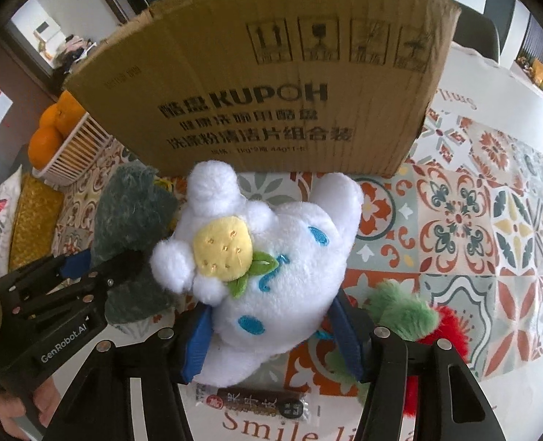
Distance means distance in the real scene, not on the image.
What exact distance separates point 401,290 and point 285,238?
112 mm

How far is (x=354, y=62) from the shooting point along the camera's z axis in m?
0.078

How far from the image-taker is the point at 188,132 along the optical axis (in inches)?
5.60

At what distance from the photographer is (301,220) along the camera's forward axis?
97mm

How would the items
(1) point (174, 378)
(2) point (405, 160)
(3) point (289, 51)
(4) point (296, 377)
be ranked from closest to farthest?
1. (1) point (174, 378)
2. (3) point (289, 51)
3. (4) point (296, 377)
4. (2) point (405, 160)

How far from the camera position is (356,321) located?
0.078 metres

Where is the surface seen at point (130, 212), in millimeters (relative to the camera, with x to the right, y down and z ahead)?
(-92, -6, 126)

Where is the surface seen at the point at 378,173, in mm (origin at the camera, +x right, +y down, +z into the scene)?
(86, -39, 164)

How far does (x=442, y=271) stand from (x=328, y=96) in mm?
152

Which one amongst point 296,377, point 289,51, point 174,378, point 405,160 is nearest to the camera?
point 174,378

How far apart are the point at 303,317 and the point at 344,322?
1.7cm

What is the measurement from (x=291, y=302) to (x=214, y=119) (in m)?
0.114

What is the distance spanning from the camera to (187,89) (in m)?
0.104

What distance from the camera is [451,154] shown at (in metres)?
0.167

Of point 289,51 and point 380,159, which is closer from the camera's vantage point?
point 289,51

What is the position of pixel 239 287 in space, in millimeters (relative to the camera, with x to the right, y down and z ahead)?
(-12, 26, 84)

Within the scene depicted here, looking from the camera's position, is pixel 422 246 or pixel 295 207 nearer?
pixel 295 207

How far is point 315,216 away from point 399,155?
90 millimetres

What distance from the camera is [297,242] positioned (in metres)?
0.091

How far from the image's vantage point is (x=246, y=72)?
0.305 feet

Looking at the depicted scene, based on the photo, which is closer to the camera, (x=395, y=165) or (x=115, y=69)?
(x=115, y=69)

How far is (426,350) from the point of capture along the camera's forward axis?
0.061 metres

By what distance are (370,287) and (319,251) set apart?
84 mm
